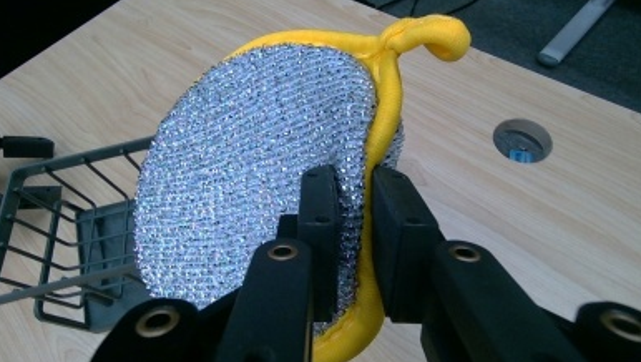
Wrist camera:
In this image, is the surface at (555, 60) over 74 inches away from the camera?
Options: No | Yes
No
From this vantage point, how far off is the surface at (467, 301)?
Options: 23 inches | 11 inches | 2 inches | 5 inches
2 inches
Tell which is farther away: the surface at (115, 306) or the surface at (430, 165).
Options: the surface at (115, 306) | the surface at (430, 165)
the surface at (430, 165)
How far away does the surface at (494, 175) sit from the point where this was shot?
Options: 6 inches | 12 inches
12 inches
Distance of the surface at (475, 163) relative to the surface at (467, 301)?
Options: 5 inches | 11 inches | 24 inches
11 inches
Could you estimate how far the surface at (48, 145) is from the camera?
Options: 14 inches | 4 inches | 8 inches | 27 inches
14 inches
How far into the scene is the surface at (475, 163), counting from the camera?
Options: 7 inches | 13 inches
13 inches
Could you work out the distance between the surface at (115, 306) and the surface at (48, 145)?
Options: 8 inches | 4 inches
8 inches
